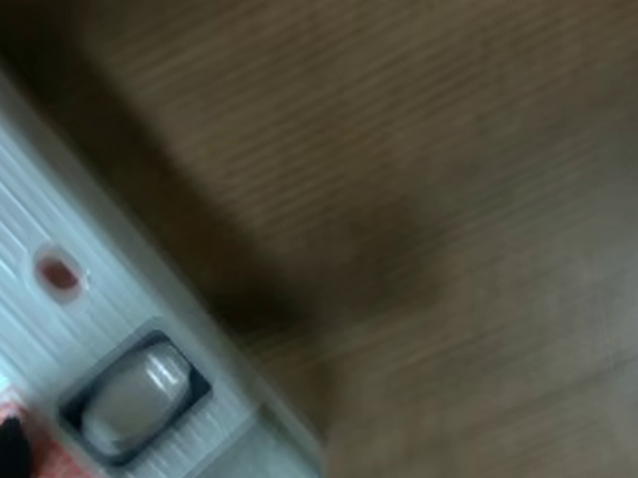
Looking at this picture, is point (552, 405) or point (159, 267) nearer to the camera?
point (159, 267)

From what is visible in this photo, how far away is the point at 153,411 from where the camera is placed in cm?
10.6

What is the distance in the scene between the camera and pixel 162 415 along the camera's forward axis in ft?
0.35

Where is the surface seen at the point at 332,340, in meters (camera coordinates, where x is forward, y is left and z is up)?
(0.126, -0.003, -0.020)

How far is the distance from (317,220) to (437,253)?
0.02 m

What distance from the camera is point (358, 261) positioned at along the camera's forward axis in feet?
0.40

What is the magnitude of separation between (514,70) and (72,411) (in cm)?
9.5

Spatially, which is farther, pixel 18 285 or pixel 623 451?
pixel 623 451

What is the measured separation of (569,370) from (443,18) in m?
0.07

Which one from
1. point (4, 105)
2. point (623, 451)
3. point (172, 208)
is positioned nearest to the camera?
point (4, 105)

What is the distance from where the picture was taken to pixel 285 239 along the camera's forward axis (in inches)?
4.72

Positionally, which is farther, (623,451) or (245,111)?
(623,451)

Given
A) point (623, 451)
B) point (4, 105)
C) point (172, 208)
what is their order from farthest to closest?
point (623, 451)
point (172, 208)
point (4, 105)

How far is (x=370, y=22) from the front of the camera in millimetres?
110

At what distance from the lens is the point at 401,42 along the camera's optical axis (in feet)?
0.37

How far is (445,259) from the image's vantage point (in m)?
0.12

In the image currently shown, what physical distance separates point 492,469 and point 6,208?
0.11 meters

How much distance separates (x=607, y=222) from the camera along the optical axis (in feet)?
0.40

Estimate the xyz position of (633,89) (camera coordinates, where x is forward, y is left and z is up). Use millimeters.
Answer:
(116, -58, 28)

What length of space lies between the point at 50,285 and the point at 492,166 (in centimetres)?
7.9

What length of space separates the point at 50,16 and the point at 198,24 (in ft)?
0.08

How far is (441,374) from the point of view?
130mm

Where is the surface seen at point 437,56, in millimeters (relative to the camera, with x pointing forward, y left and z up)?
(112, -21, 32)
